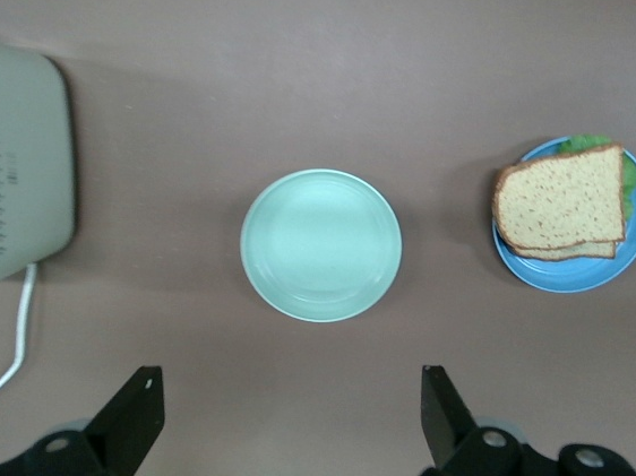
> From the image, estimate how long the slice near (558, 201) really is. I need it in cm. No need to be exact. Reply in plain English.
It comes to about 15 centimeters.
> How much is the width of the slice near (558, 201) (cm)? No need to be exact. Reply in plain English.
11 centimeters, roughly.
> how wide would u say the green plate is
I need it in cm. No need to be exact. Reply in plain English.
Something like 20 centimeters.
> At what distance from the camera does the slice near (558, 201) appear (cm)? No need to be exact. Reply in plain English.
51 centimeters from the camera.
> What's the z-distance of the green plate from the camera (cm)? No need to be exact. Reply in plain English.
I'd estimate 56 centimeters.
